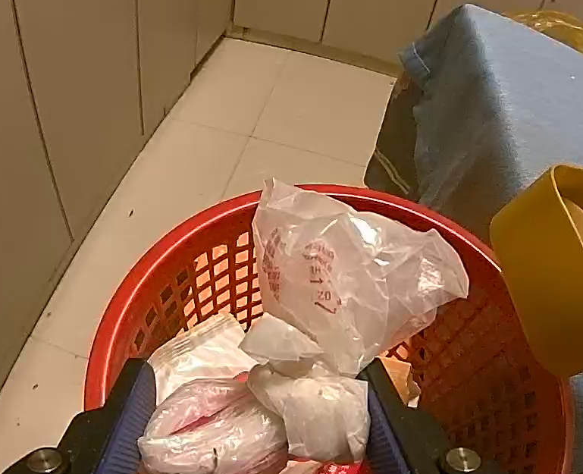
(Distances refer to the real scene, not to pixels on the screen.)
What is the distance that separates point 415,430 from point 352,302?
0.099 ft

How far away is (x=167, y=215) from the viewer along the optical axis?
1.139 m

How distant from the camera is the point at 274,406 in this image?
0.099m

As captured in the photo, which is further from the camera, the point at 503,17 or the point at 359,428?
the point at 503,17

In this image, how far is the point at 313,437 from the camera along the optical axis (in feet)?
0.311

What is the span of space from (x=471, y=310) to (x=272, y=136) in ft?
4.013

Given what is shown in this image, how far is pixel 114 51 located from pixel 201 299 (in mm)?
851

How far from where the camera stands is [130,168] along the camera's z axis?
1215mm

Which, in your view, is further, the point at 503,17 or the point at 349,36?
the point at 349,36

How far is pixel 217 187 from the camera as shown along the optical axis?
4.023ft

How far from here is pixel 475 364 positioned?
0.232 m

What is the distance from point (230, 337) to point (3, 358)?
2.505 feet

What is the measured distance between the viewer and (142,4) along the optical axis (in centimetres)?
93.4

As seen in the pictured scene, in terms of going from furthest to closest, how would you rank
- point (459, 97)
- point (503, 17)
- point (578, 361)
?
point (503, 17) > point (459, 97) > point (578, 361)

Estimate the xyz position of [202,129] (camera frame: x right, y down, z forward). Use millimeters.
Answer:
(-264, -326, 1364)

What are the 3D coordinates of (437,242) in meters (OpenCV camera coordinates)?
(0.038, 0.001, 0.116)

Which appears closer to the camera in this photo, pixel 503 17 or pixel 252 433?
pixel 252 433

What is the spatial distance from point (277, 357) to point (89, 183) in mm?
998

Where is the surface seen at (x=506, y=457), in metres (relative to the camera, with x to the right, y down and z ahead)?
(0.106, 0.105, 0.191)

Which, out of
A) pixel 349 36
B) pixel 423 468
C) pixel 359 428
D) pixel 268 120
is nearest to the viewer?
pixel 423 468

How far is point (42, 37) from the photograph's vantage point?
62.4 centimetres

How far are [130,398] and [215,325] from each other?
0.138 m

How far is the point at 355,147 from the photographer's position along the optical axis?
4.689ft
